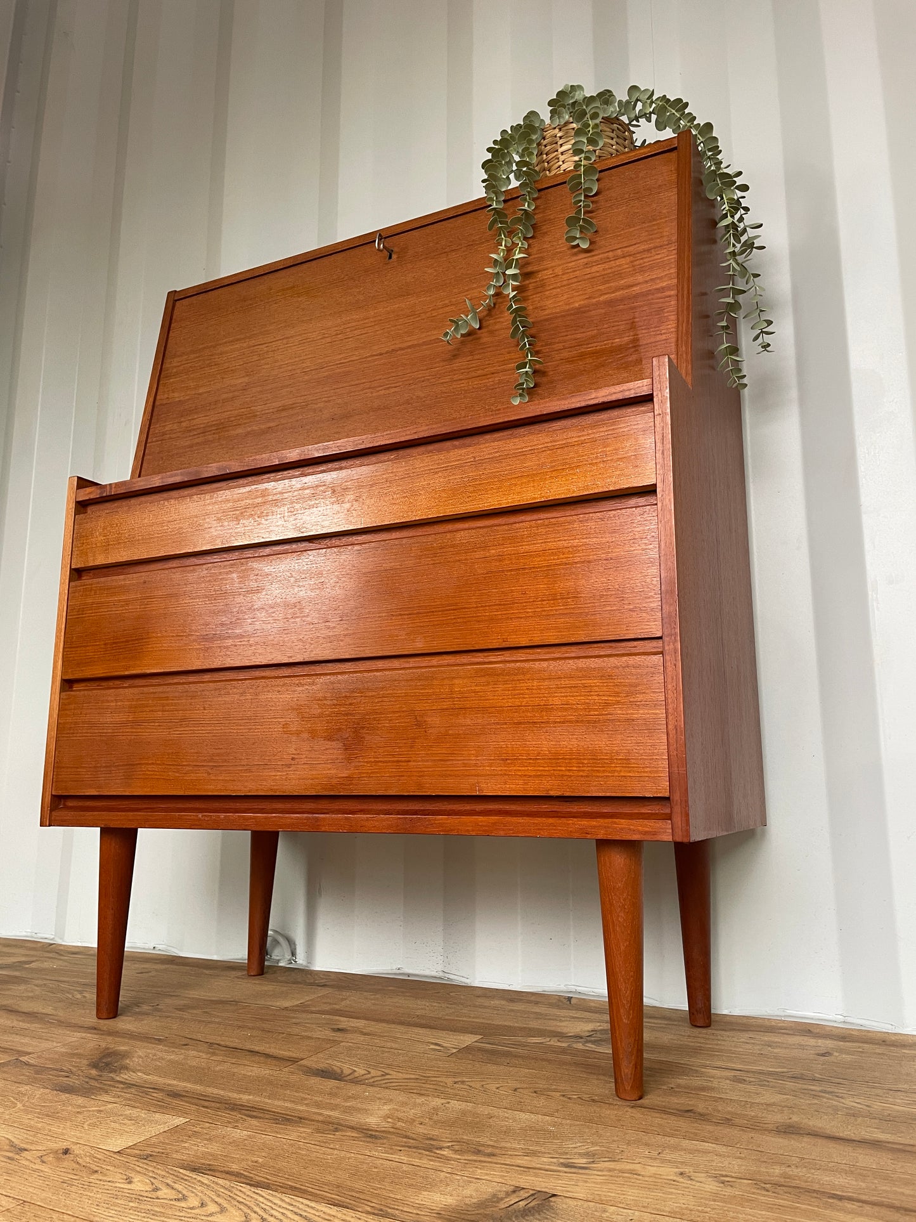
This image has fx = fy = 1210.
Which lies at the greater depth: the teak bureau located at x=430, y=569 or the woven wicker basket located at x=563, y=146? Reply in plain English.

Depth comparison of the teak bureau located at x=430, y=569 and the woven wicker basket located at x=563, y=146: the farther is the woven wicker basket.

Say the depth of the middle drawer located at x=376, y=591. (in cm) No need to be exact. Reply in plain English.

From the viewpoint of this photo, the middle drawer located at x=376, y=591 is 164 centimeters away.

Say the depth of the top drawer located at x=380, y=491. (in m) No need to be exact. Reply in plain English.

The estimated depth of the top drawer located at x=380, y=491 from the camera is 1.66 meters.

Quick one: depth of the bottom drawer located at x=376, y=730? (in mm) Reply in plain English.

Relative to the camera, the bottom drawer located at x=376, y=730 sits at a depth of 1608 millimeters.

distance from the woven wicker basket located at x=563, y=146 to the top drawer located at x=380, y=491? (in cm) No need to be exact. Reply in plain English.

The vector from the woven wicker basket located at x=563, y=146 to the top drawer located at x=380, y=491 has a length of 67 centimeters.

